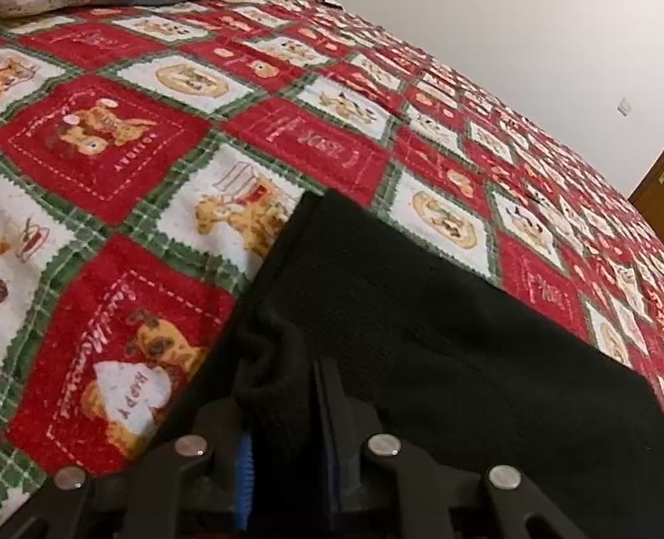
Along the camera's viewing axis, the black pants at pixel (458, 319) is 0.140 m out.
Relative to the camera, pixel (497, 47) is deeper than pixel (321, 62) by 1.422 m.
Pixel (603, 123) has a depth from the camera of 1.956 m.
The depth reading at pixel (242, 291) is 0.146 m.
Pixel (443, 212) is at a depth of 0.265 m.
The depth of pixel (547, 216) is 0.431 m.
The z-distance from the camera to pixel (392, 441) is 0.082 m.
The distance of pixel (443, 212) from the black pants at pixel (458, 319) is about 0.141 m.
